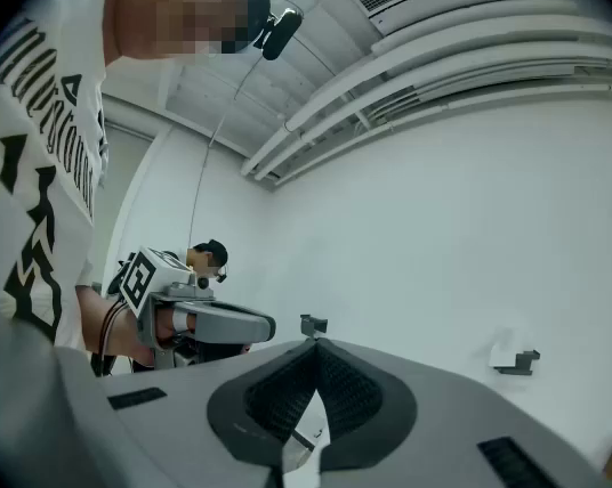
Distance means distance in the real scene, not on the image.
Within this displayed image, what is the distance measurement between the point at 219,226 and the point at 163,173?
2.629 feet

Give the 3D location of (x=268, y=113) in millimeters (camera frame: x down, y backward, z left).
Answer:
(-1332, -1519, 388)

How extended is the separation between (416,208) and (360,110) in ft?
2.671

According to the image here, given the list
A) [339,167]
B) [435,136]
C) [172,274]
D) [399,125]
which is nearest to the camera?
[172,274]

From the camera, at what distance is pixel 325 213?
1.413 meters

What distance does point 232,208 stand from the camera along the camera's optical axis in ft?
6.140

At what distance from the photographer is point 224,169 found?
185.8 centimetres

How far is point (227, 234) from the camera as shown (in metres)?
1.794

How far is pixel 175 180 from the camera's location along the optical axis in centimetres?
148.5

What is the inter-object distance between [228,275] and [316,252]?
101.2 centimetres

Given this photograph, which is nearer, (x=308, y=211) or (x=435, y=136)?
(x=435, y=136)

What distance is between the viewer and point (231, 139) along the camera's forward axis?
1743 mm

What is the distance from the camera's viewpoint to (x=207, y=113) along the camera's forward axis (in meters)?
1.502

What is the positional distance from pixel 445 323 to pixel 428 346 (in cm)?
13.7

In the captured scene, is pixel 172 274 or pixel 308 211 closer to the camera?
pixel 172 274

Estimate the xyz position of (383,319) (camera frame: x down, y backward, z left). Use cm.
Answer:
(41.6, -84.2, -42.1)

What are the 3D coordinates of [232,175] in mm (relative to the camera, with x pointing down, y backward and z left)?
(-828, -1922, 882)

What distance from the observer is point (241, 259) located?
184.7 centimetres

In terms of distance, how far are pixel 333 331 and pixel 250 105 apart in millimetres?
2123

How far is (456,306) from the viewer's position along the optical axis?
1.974 feet

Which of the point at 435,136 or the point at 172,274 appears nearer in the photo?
the point at 172,274

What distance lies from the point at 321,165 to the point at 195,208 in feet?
4.422

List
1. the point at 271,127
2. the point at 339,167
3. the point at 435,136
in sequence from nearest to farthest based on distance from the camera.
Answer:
1. the point at 435,136
2. the point at 339,167
3. the point at 271,127
